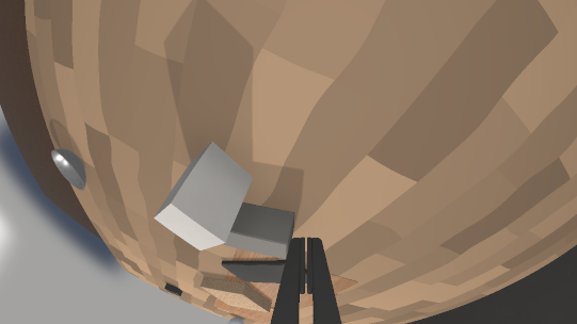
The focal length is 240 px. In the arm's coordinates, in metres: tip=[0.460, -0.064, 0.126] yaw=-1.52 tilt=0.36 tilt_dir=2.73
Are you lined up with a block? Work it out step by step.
Block: pixel (206, 199)
Spot straight below the gripper: (325, 137)
Offset right in the picture ≈ -0.085 m
Offset up in the picture ≈ -0.031 m
Picture right, in the arm's axes = (cos(yaw), sin(yaw)) = (cos(-1.52), sin(-1.52)) = (0.051, -0.999)
Picture up, in the arm's axes = (-sin(yaw), cos(yaw)) = (0.999, 0.051)
Move = offset right × picture right + offset up × picture up = -0.085 × (0.051, -0.999) + (-0.031) × (0.999, 0.051) = (-0.035, 0.083) m
Target = tip + move = (0.460, -0.064) + (-0.035, 0.083) = (0.425, 0.019) m
Length of the move = √((-0.035)² + 0.083²) = 0.090 m
Lined up (within 0.02 m)? 0.090 ≥ 0.02, so no
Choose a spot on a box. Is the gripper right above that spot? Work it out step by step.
Box: pixel (237, 292)
Spot straight below the gripper: (325, 137)
Offset right in the picture ≈ -0.154 m
Offset up in the picture ≈ -0.383 m
Picture right, in the arm's axes = (cos(yaw), sin(yaw)) = (cos(-1.52), sin(-1.52)) = (0.051, -0.999)
Picture up, in the arm's axes = (-sin(yaw), cos(yaw)) = (0.999, 0.051)
Move = offset right × picture right + offset up × picture up = -0.154 × (0.051, -0.999) + (-0.383) × (0.999, 0.051) = (-0.390, 0.134) m
Target = tip + move = (0.460, -0.064) + (-0.390, 0.134) = (0.070, 0.070) m
Length of the move = √((-0.390)² + 0.134²) = 0.412 m
Lined up (within 0.02 m)? 0.412 ≥ 0.02, so no
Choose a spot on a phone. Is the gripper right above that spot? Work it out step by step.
Phone: pixel (257, 270)
Spot straight below the gripper: (325, 137)
Offset right in the picture ≈ -0.094 m
Offset up in the picture ≈ -0.265 m
Picture right, in the arm's axes = (cos(yaw), sin(yaw)) = (cos(-1.52), sin(-1.52)) = (0.051, -0.999)
Picture up, in the arm's axes = (-sin(yaw), cos(yaw)) = (0.999, 0.051)
Move = offset right × picture right + offset up × picture up = -0.094 × (0.051, -0.999) + (-0.265) × (0.999, 0.051) = (-0.270, 0.080) m
Target = tip + move = (0.460, -0.064) + (-0.270, 0.080) = (0.190, 0.016) m
Length of the move = √((-0.270)² + 0.080²) = 0.282 m
Lined up (within 0.02 m)? 0.282 ≥ 0.02, so no
